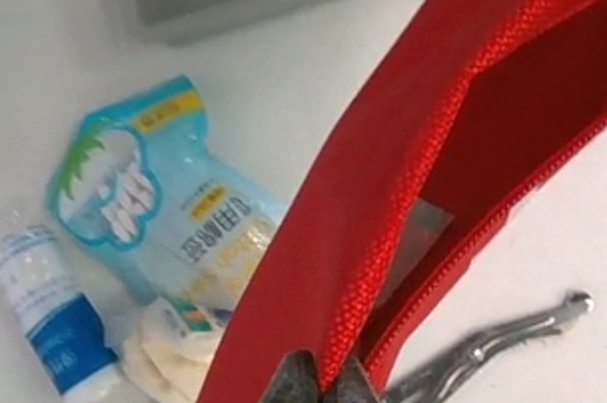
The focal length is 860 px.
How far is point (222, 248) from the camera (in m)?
0.38
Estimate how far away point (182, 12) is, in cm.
40.4
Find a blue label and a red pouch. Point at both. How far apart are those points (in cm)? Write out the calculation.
Blue label: pixel (64, 340), depth: about 38.3 cm
Red pouch: pixel (572, 4), depth: about 14.3 cm
Difference across the image: about 17.6 cm
Depth difference = 38.3 - 14.3 = 24.0 cm
Distance = sqrt(difference across the image^2 + depth difference^2) = sqrt(17.6^2 + 24.0^2) = 29.8 cm
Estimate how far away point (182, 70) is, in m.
0.41
